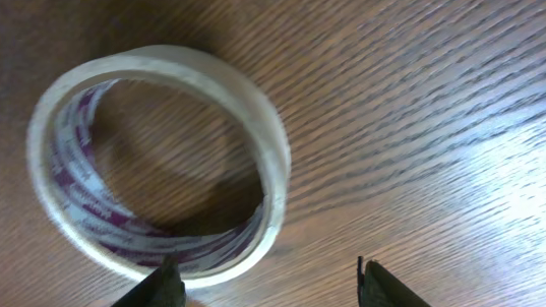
Looking through the camera, the point at (191, 185) is about 140 millimetres away.
The image puts the point at (483, 207) at a depth of 131 millimetres.
Comparing the point at (456, 10) and the point at (308, 170), the more distant object is the point at (308, 170).
Between the point at (137, 302) and the point at (416, 66), the one more in the foreground is the point at (137, 302).
